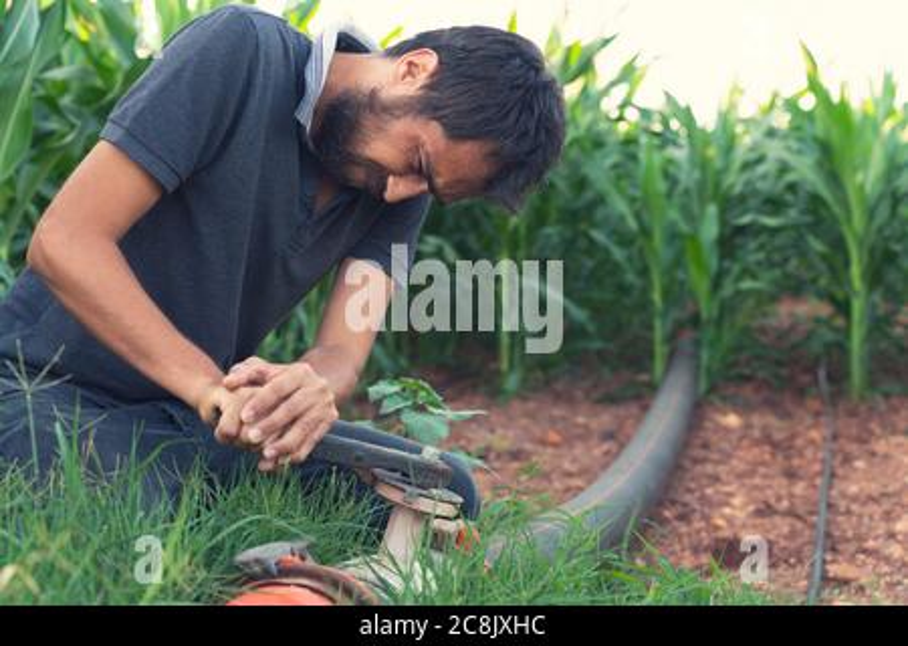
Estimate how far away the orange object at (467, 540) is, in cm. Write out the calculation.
Endpoints: (467, 525), (467, 552)
Real size ≈ 3.7 cm
Size in the image = 552 − 525 = 27 px
Focal length ≈ 1350 px
Distance from the camera = focal length × real size / size in the image = 1350 × 3.7 / 27 = 185.0 cm
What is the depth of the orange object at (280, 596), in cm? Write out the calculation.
Endpoints: (227, 601), (332, 601)
Real size ≈ 11.7 cm
Size in the image = 332 − 227 = 105 px
Distance from the camera = focal length × real size / size in the image = 1350 × 11.7 / 105 = 150.4 cm
